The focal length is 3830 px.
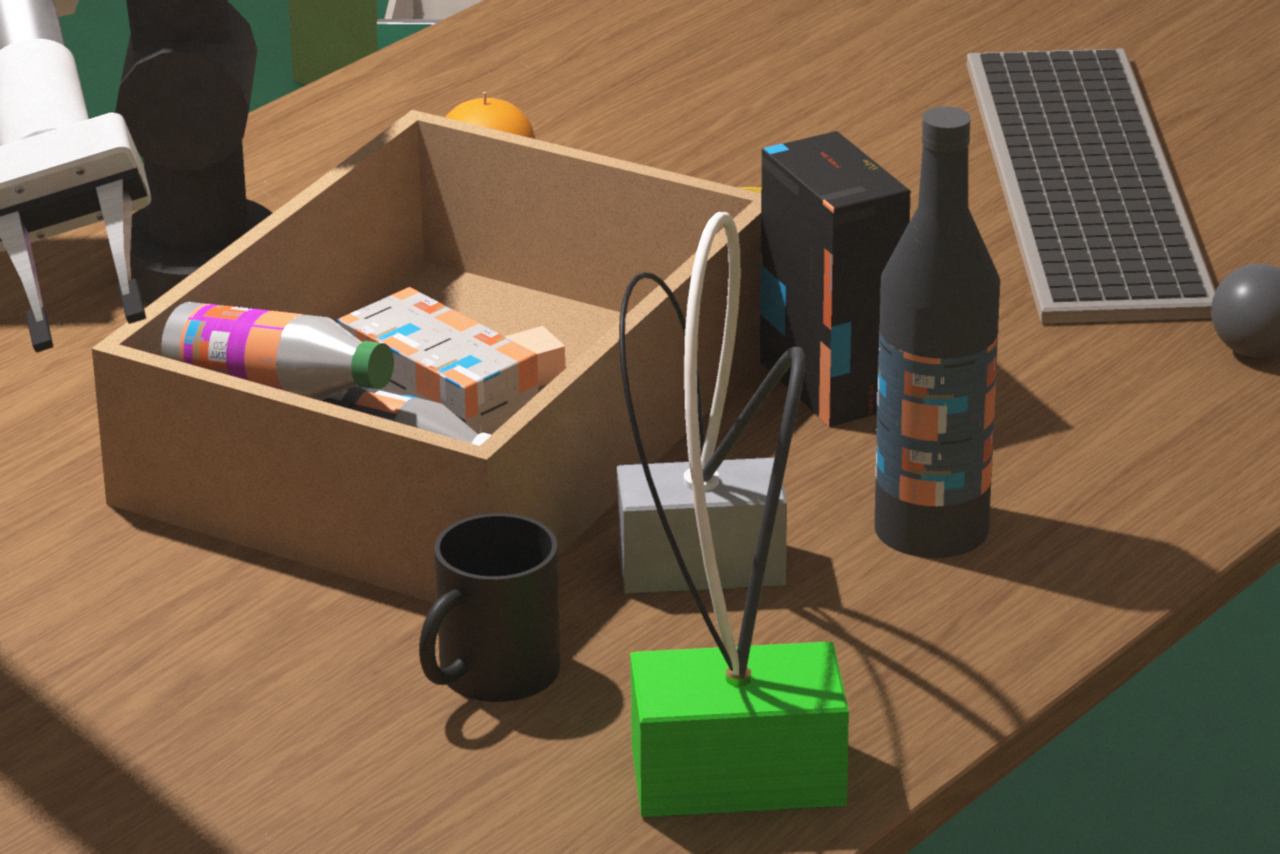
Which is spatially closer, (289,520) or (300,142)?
(289,520)

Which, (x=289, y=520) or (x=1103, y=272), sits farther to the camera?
(x=1103, y=272)

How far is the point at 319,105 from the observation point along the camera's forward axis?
3.085 metres

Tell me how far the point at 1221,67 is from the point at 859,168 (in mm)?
631

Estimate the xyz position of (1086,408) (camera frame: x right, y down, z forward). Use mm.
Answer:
(311, -13, 2662)

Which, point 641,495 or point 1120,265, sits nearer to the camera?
point 641,495

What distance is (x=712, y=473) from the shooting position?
2.438m

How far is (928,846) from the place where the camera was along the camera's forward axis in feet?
12.128

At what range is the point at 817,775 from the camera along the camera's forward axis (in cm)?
225.0

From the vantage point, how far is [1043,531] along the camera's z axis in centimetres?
252.5

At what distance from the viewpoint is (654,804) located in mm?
2251

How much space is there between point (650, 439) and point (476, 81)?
623 millimetres

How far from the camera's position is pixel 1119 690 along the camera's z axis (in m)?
3.920

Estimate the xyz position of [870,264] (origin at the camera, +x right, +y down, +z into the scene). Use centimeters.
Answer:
(15.6, -11.0, 259.2)

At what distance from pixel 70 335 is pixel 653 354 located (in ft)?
1.533

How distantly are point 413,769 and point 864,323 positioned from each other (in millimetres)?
507

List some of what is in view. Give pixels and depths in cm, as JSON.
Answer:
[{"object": "bottle", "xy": [276, 349], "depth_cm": 247.5}, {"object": "ball", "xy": [1249, 310], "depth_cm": 268.0}]

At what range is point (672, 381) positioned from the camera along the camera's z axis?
2.597 meters
